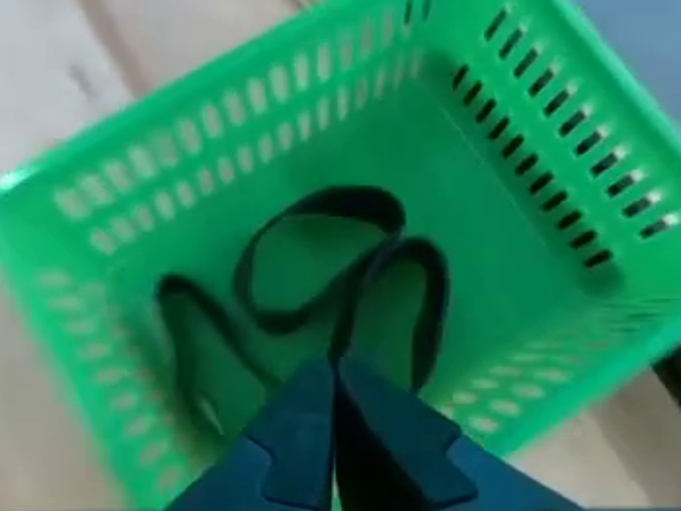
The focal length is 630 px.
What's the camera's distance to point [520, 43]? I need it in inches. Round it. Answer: 7in
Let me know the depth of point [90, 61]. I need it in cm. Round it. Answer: 21cm
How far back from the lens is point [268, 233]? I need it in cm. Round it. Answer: 20cm
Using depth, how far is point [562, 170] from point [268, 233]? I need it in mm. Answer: 88mm
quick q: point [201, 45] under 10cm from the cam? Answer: no
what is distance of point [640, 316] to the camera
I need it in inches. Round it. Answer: 6in
